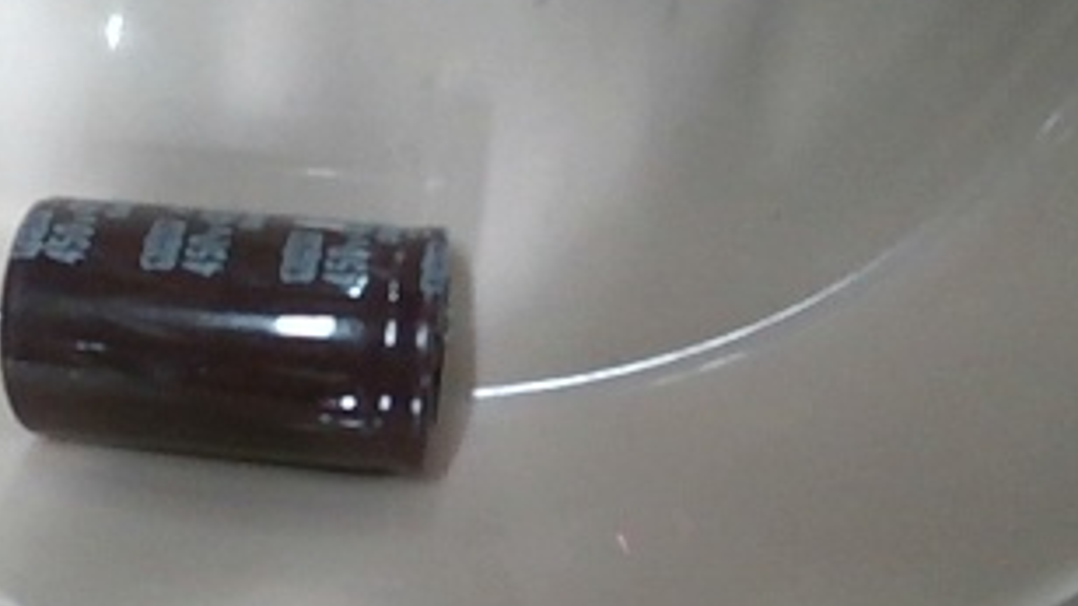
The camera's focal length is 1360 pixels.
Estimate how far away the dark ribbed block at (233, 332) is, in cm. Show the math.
Real size: about 3.0 cm
Opposite edges: (222, 460), (244, 215)
Size in pixels = sqrt((244 - 222)^2 + (460 - 215)^2) = 246 px
Depth = focal length * real size / size in pixels = 1360 * 3.0 / 246 = 16.6 cm
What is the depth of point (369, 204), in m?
0.184
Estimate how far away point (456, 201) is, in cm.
18.3
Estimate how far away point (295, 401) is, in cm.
16.3
